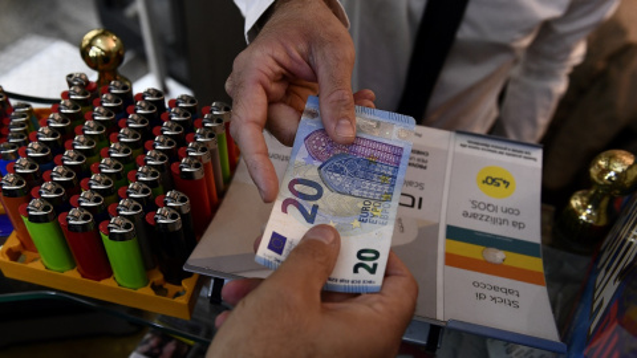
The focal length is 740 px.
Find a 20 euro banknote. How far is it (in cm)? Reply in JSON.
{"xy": [343, 195], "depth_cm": 56.3}
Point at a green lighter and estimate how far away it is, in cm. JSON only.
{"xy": [124, 252], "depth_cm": 54.2}
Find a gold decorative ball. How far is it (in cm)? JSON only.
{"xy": [101, 49], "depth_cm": 65.0}
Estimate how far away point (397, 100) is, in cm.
84.7
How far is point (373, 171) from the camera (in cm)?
57.2
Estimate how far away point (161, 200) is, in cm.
54.3
